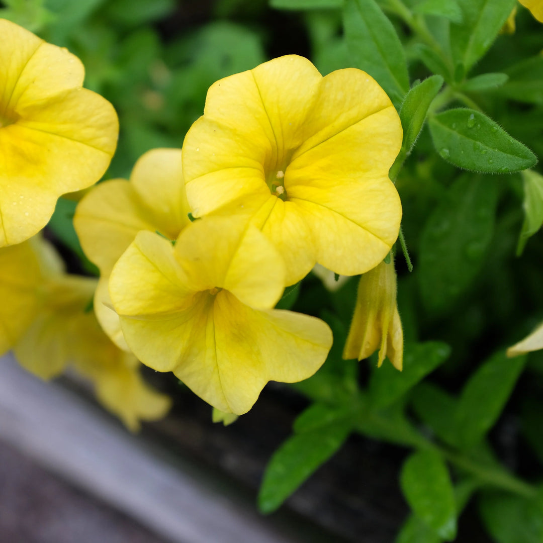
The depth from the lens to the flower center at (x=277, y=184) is 120 millimeters.
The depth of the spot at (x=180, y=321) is 111 millimeters.
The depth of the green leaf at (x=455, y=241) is 150 millimeters.
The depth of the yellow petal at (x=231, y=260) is 102 millimeters.
